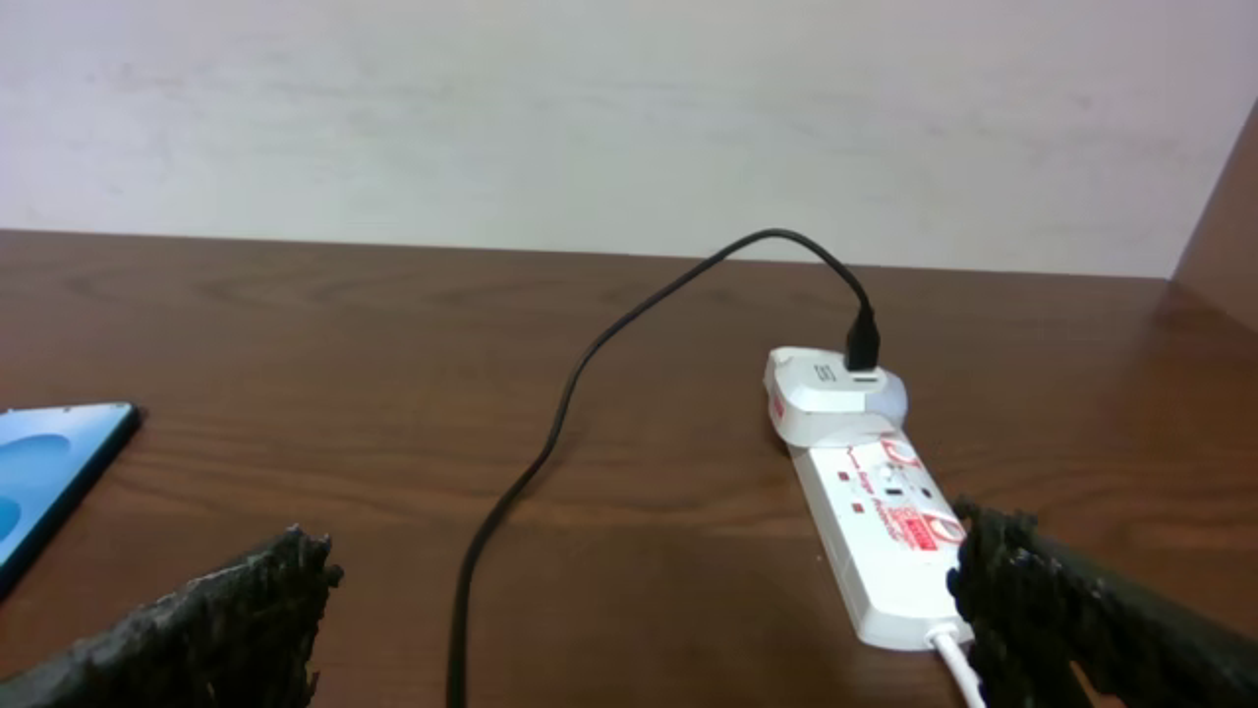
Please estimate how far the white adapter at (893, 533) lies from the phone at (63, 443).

43.3 cm

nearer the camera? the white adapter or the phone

the white adapter

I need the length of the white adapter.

15.7 cm

